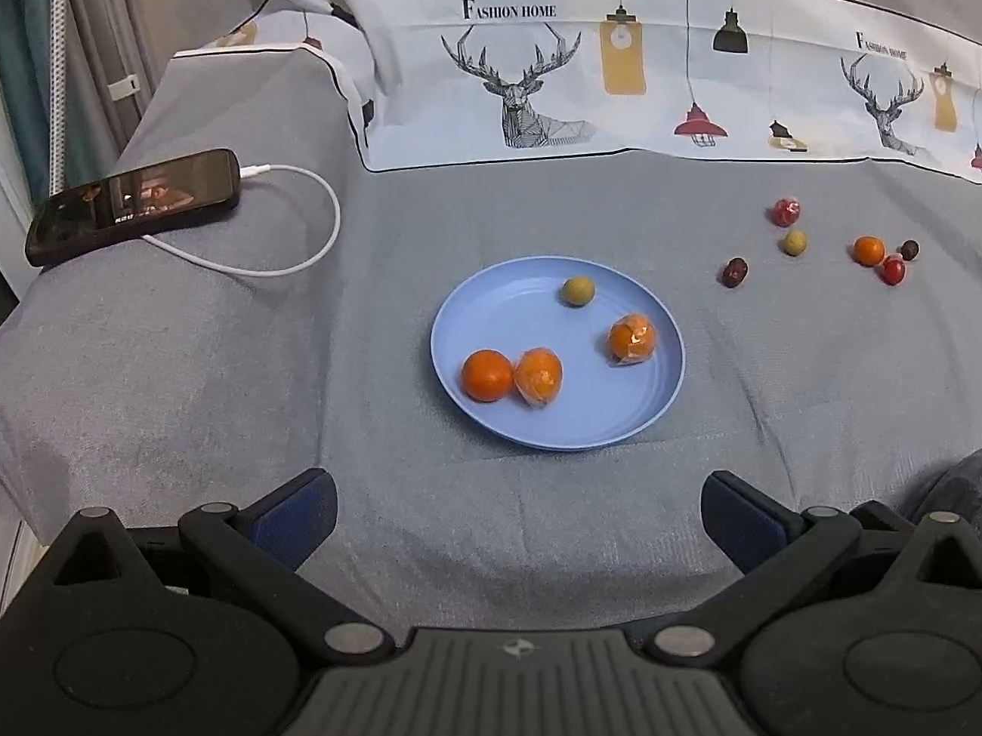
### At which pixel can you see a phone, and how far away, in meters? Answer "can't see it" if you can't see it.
[134, 206], 0.305 m

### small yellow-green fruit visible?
yes

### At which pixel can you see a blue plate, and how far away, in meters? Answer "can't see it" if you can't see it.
[510, 417], 0.415 m

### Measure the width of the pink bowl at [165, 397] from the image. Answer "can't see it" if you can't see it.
can't see it

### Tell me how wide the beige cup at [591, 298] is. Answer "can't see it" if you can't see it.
can't see it

